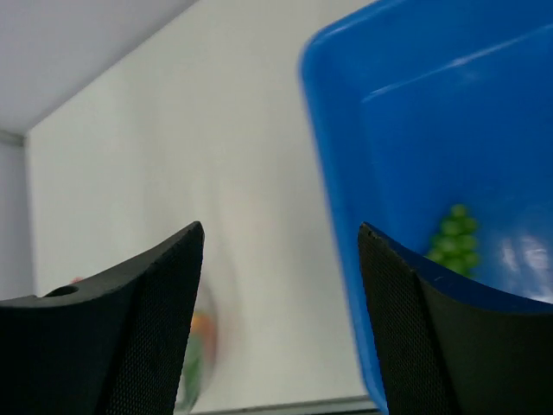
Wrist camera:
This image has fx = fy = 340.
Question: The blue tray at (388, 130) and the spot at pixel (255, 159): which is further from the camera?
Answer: The spot at pixel (255, 159)

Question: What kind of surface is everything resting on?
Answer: Things are resting on a plain, pale, flat surface that looks like a tabletop.

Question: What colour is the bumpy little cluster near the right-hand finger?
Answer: Bright green

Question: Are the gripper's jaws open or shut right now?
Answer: The gripper is open, with a wide gap between its two dark fingers.

